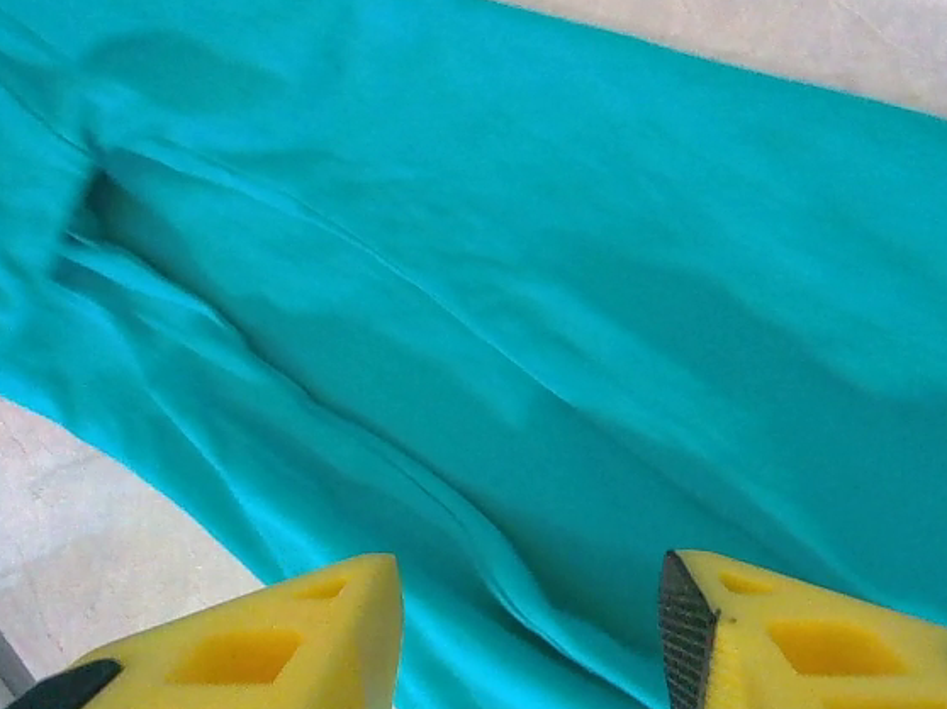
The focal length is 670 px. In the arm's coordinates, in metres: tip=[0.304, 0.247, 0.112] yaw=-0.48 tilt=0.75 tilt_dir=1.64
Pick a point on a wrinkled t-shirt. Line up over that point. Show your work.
Wrinkled t-shirt: pixel (581, 267)
Going straight down, the gripper lands at: (688, 517)
Offset right in the picture ≈ -0.027 m
Offset up in the picture ≈ 0.072 m
Picture right, in the arm's axes = (cos(yaw), sin(yaw)) = (cos(-0.48), sin(-0.48)) = (0.887, -0.462)
Picture up, in the arm's axes = (-sin(yaw), cos(yaw)) = (0.462, 0.887)
Move = offset right · picture right + offset up · picture up = -0.027 · (0.887, -0.462) + 0.072 · (0.462, 0.887) = (0.009, 0.076) m
Goal = tip + move = (0.304, 0.247) + (0.009, 0.076) = (0.313, 0.323) m
Distance to move = √(0.009² + 0.076²) = 0.077 m
Lined up before the move (within 0.02 m)? 0.077 ≥ 0.02, so no
